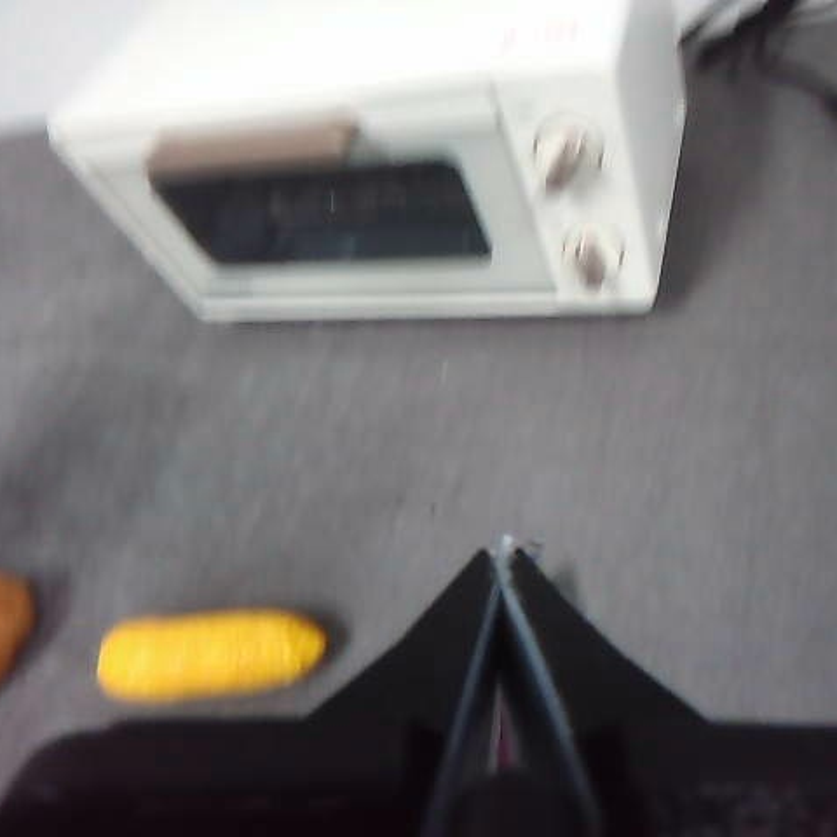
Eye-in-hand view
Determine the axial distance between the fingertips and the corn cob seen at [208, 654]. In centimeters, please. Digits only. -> 23.8
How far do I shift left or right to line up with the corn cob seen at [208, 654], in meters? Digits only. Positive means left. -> 0.160
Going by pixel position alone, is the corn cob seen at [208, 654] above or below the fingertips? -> below
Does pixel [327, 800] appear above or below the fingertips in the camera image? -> below
